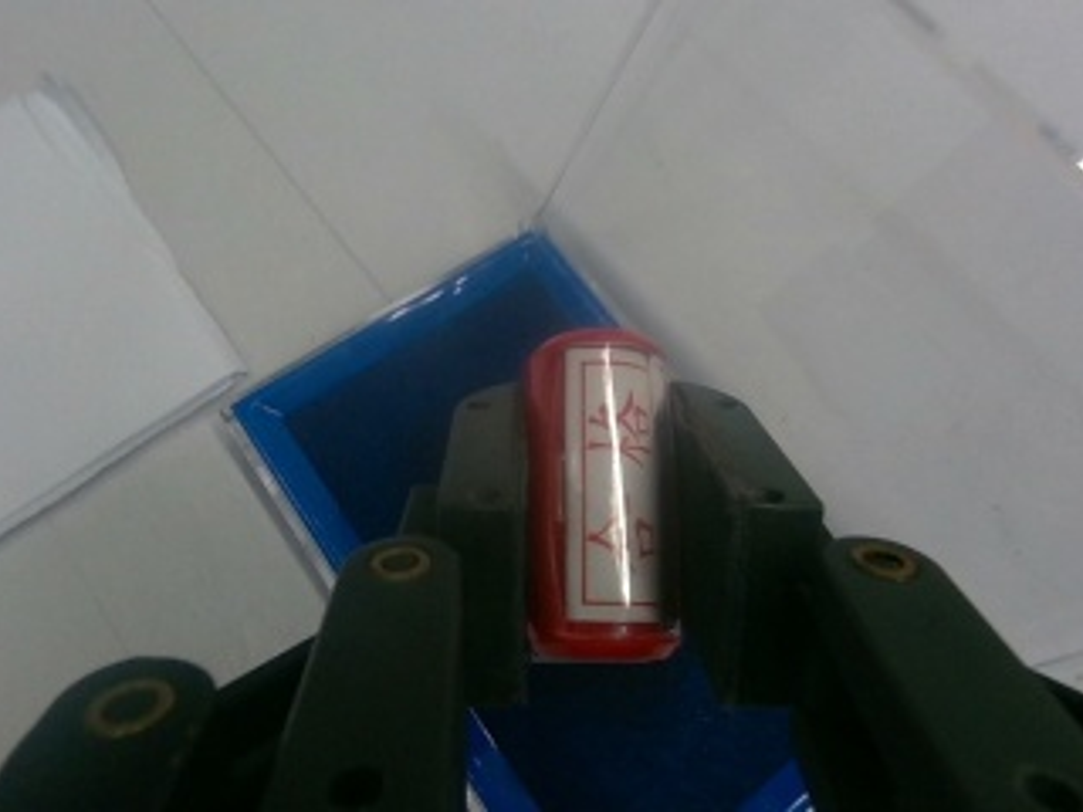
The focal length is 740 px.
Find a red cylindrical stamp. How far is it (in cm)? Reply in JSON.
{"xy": [593, 380], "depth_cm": 9.7}
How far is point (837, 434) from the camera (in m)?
0.184
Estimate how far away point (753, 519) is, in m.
0.072
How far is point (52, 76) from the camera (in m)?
0.203
